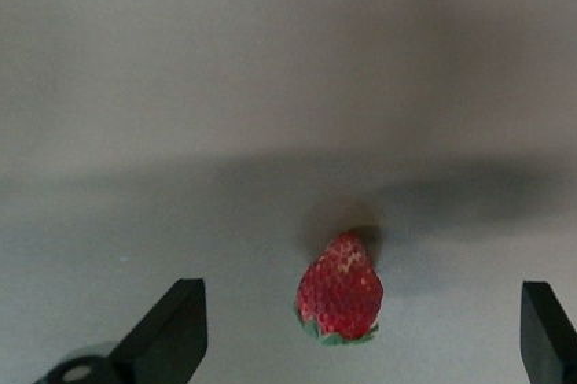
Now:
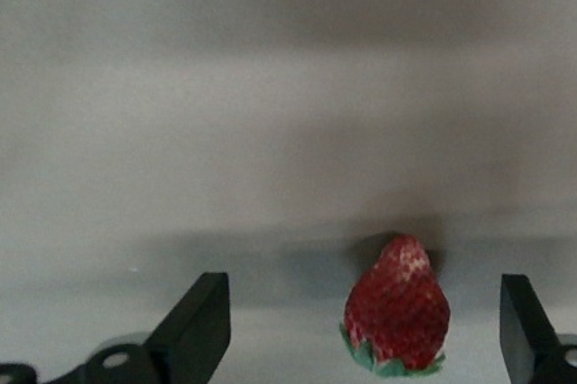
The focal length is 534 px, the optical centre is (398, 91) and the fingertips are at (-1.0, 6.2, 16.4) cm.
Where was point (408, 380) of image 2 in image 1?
[347, 347]
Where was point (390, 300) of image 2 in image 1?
[331, 287]
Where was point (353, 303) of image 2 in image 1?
[303, 289]
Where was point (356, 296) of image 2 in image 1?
[305, 283]
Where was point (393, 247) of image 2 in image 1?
[336, 244]
